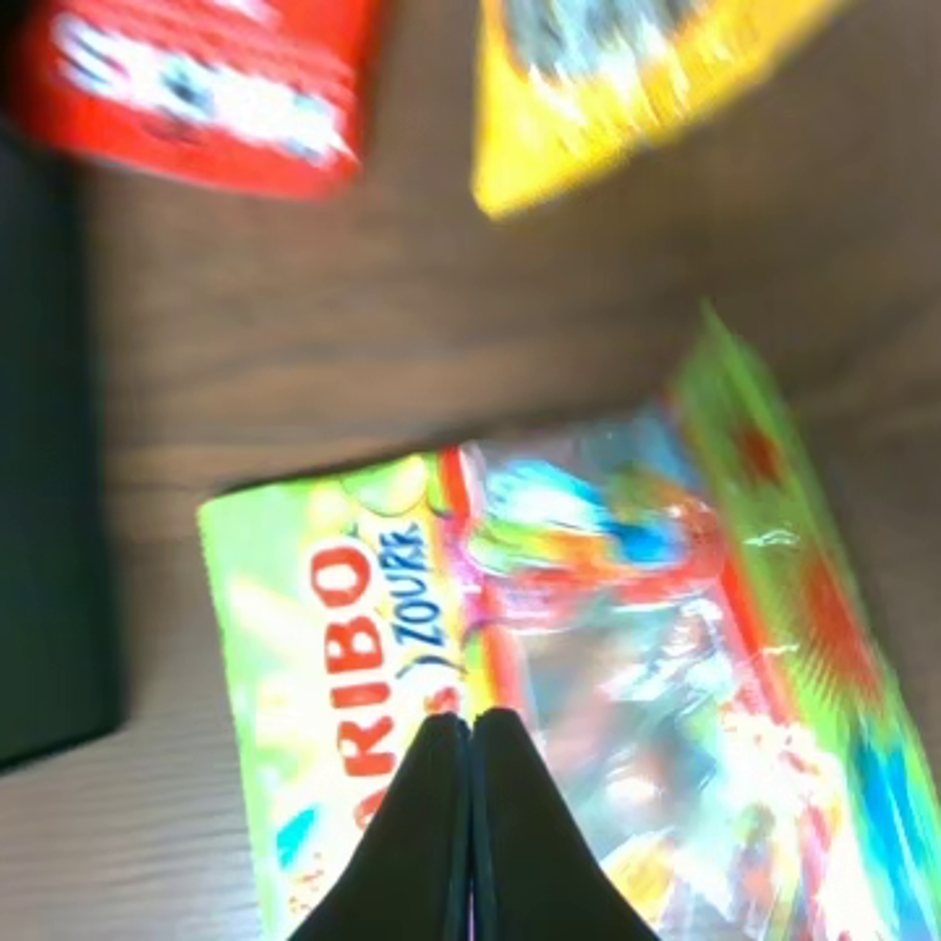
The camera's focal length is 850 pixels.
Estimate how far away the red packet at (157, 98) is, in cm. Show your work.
Actual size ≈ 11.2 cm
Edge pixels: (16, 98), (359, 98)
Size in pixels = 359 − 16 = 343 px
Distance = focal length × actual size ÷ size in pixels = 850 × 11.2 ÷ 343 = 27.8 cm
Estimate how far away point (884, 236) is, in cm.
24.9
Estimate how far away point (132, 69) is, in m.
0.262
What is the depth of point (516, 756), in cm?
8.3
